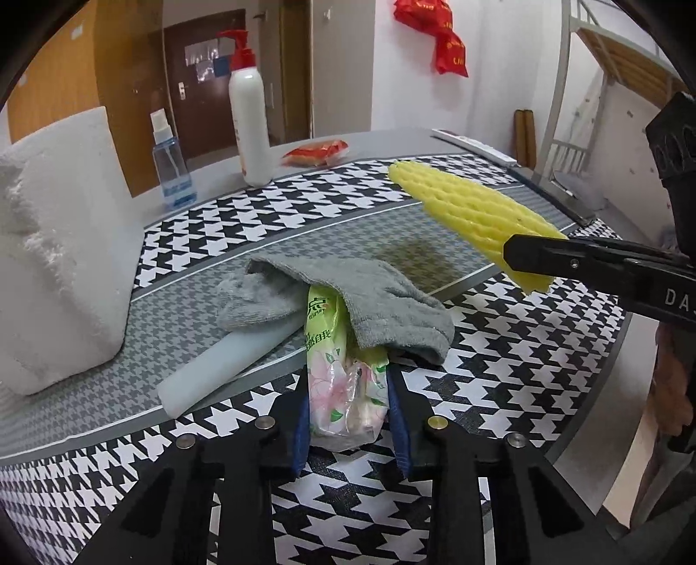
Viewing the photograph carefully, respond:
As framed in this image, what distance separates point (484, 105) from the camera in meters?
1.292

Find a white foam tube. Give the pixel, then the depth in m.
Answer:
(226,369), 0.128 m

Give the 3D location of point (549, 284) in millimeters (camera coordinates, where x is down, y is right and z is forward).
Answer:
(-10, 110, 117)

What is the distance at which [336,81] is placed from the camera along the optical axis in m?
1.214

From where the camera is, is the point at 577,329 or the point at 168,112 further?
the point at 168,112

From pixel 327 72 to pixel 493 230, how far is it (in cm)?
183.3

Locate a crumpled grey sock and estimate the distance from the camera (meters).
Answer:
(369, 295), 0.123 meters

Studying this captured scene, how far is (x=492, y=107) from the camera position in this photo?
1314 mm

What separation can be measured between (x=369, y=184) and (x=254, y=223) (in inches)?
5.33

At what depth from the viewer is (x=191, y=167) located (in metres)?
2.490

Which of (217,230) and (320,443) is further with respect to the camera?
(217,230)

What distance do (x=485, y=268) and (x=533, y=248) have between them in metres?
0.089

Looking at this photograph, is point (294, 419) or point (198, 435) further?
point (198, 435)

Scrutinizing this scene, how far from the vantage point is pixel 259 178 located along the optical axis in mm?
273

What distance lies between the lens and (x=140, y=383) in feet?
0.408

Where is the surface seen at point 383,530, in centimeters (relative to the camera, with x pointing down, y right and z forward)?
(9.9, 1.5, 8.4)

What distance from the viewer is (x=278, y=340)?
14.4cm

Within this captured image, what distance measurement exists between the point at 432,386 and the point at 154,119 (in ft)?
1.187

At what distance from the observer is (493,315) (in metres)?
0.162

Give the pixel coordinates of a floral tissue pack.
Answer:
[343,387]
